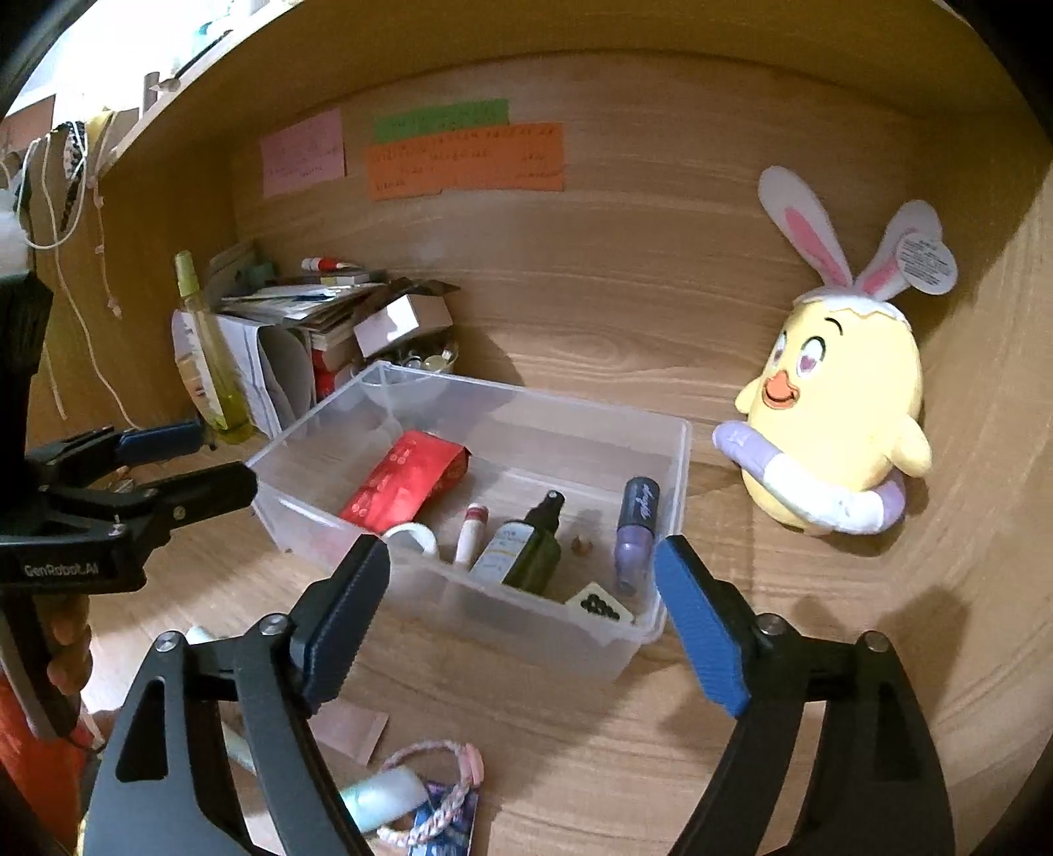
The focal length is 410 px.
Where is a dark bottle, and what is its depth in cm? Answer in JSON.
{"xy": [520, 557], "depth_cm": 21.2}
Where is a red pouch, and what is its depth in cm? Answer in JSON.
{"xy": [422, 465], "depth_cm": 30.1}
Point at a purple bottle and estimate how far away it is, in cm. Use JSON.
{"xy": [638, 518], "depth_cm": 25.3}
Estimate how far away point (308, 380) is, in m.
0.368
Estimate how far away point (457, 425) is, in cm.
33.4
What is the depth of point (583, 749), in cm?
15.9
